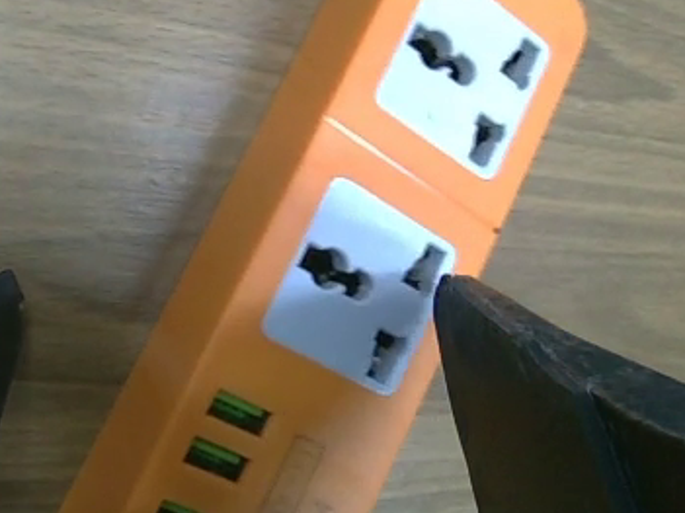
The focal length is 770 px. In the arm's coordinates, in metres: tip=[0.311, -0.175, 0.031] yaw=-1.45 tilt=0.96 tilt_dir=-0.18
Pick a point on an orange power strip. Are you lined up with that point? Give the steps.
Orange power strip: pixel (219, 504)
Going straight down, the gripper lands at: (227, 291)
Gap right in the image ~ -0.005 m
Gap up in the image ~ -0.038 m
Image right, in the arm's axes = (cos(yaw), sin(yaw)) = (cos(-1.45), sin(-1.45)) = (0.121, -0.993)
Image up, in the arm's axes = (-sin(yaw), cos(yaw)) = (0.993, 0.121)
Move = gap right * image right + gap up * image up = -0.005 * (0.121, -0.993) + (-0.038) * (0.993, 0.121) = (-0.038, 0.000) m
Goal = tip + move = (0.311, -0.175) + (-0.038, 0.000) = (0.273, -0.175) m
Length of the move = sqrt((-0.038)**2 + 0.000**2) = 0.038 m
Lined up (within 0.02 m)? 0.038 >= 0.02, so no
